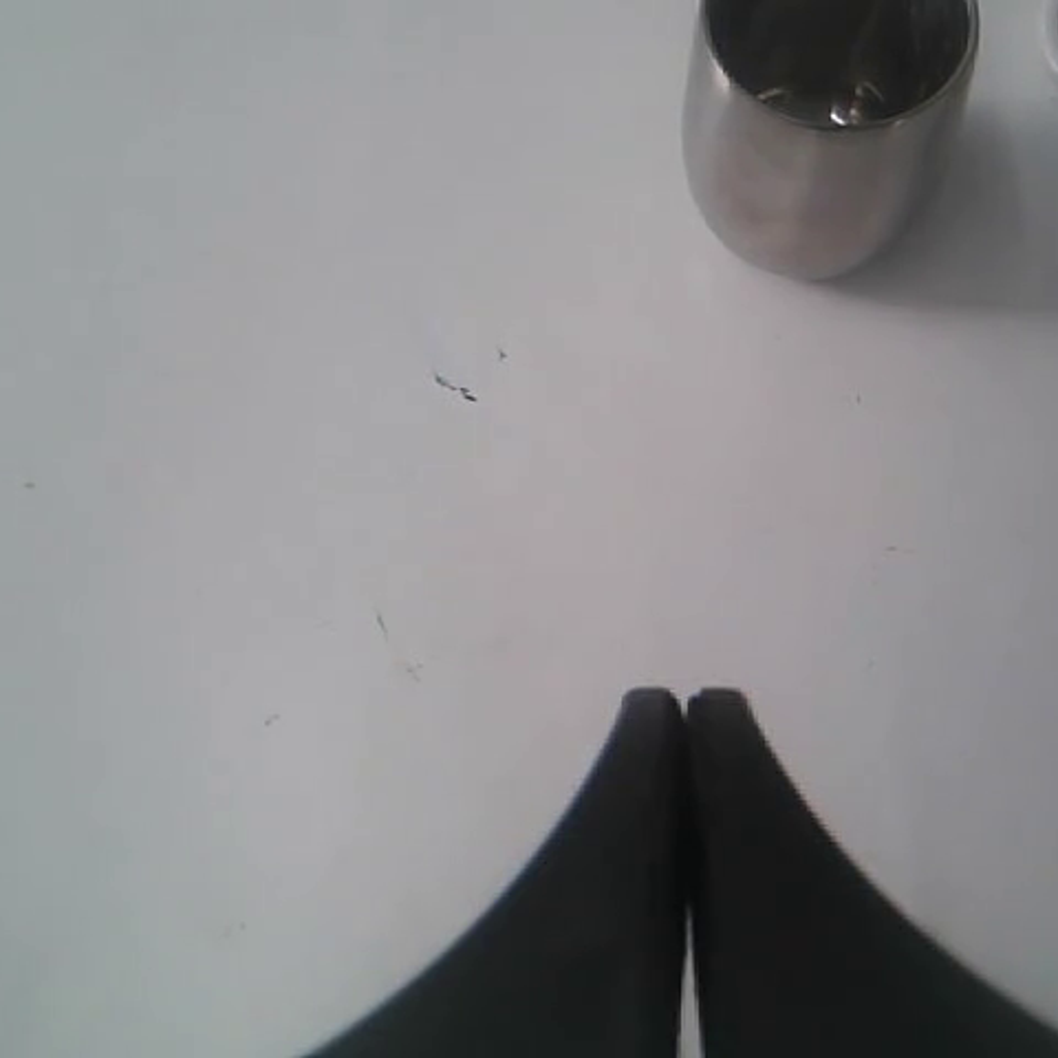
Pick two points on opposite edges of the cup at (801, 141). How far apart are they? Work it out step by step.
True size ≈ 6.7 cm
Endpoints: (684, 141), (944, 141)
Apparent size = 944 − 684 = 260 px
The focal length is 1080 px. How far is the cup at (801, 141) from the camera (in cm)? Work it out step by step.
Depth = focal length × true size ÷ apparent size = 1080 × 6.7 ÷ 260 = 27.8 cm
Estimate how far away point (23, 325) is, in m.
0.321
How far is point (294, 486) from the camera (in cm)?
30.2
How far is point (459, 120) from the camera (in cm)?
35.3
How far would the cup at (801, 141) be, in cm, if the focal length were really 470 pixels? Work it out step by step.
Depth = focal length × true size ÷ apparent size = 470 × 6.7 ÷ 260 = 12.1 cm
